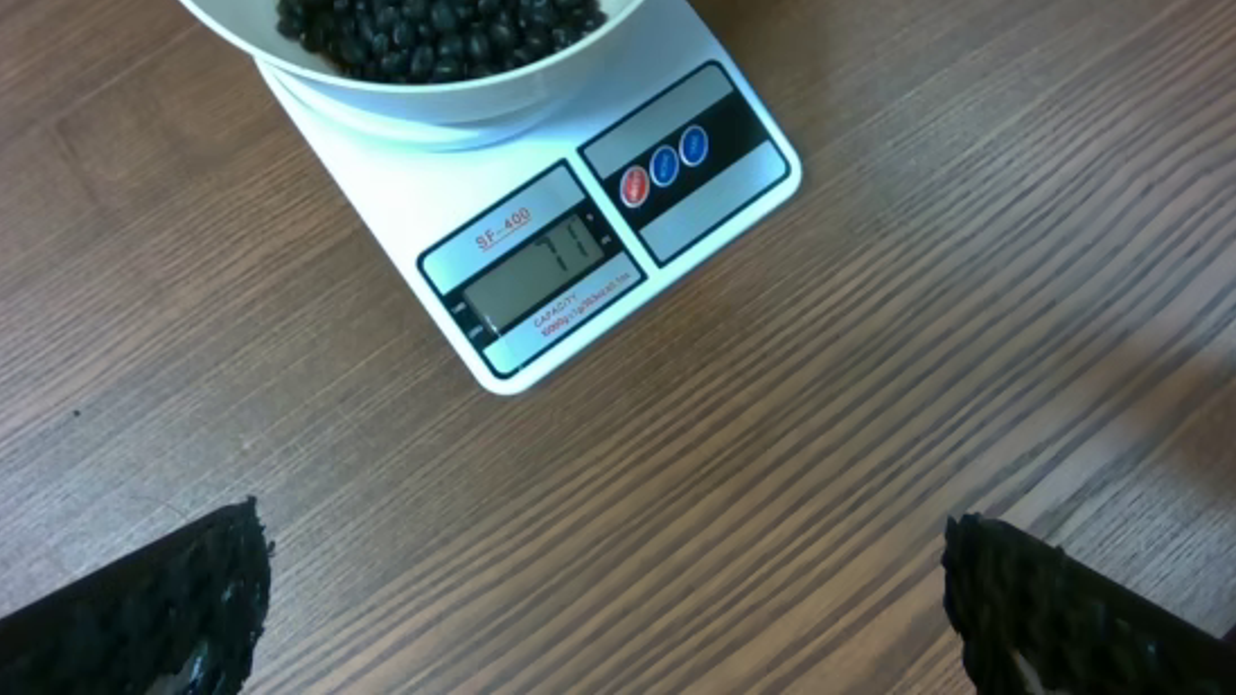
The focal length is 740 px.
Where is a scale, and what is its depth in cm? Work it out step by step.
Position in the image: (540, 229)
Opposite edges: (378, 239), (695, 14)
Span in the image = sqrt((695 - 378)**2 + (239 - 14)**2) = 389 px
Physical span ~ 14.9 cm
Distance from the camera = focal length * physical span / span in the image = 740 * 14.9 / 389 = 28.3 cm
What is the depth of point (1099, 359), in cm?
30.6
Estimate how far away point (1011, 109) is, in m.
0.320
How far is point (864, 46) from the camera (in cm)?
31.9
